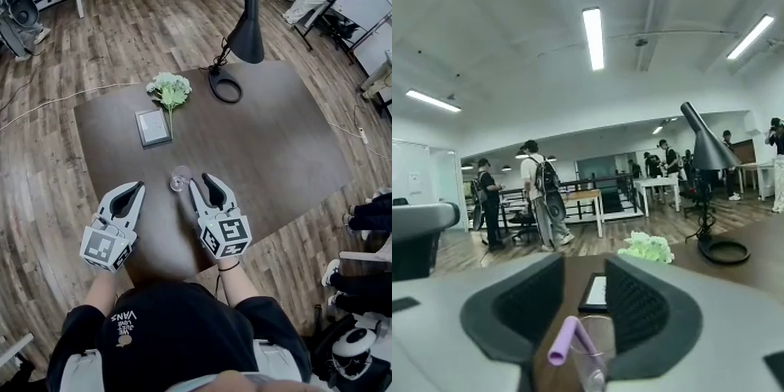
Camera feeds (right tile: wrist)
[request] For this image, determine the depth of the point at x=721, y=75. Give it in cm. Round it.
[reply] 295 centimeters
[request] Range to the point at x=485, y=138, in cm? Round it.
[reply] 405 centimeters
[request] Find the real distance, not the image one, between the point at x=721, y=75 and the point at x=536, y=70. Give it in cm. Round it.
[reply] 459 centimeters
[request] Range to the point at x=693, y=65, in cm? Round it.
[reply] 301 centimeters
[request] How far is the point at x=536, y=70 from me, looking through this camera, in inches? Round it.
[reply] 121 inches
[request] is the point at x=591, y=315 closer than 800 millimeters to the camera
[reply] yep
